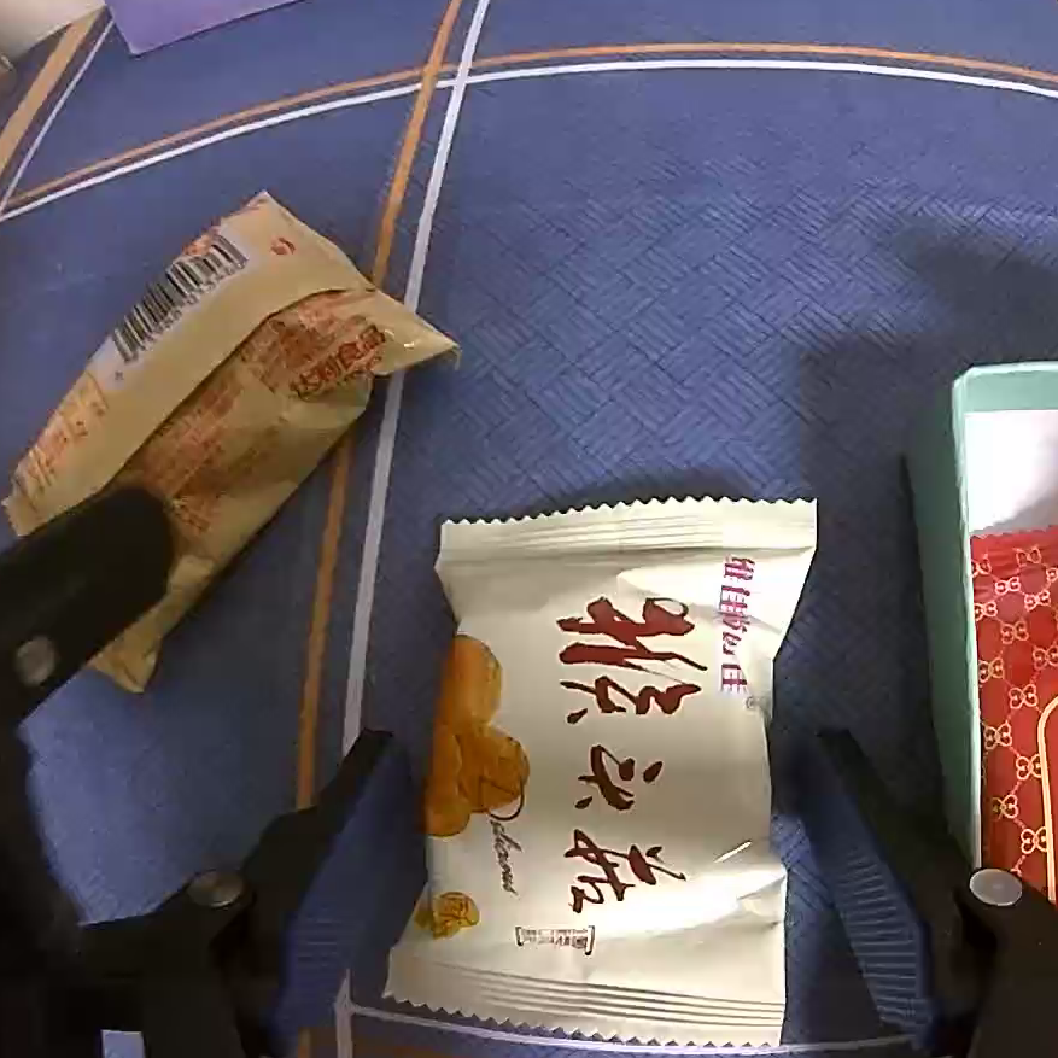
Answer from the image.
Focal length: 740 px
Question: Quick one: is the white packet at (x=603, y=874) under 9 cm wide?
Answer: Yep

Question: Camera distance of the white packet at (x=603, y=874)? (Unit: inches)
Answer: I'd estimate 3.9 in.

